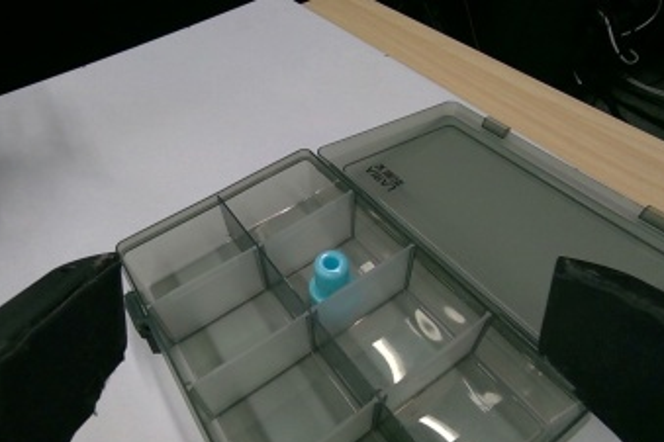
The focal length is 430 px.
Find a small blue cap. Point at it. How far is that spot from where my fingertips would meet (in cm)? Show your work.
Where the fingertips would meet: at (322, 259), depth ~ 11.2 cm
Small blue cap: at (332, 274), depth ~ 21.1 cm
Ahead = object depth - fingertip depth = 21.1 - 11.2 = 9.9 cm
Right of the fingertips ~ 1.2 cm
Down from the fingertips ~ 1.3 cm
Distance = sqrt(ahead**2 + right**2 + down**2) = sqrt(9.9**2 + 1.2**2 + 1.3**2) = 10.1 cm
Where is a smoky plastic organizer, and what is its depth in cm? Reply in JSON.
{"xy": [267, 353], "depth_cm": 19.6}
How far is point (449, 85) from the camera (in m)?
0.395
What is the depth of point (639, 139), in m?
0.325
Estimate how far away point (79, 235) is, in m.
0.304
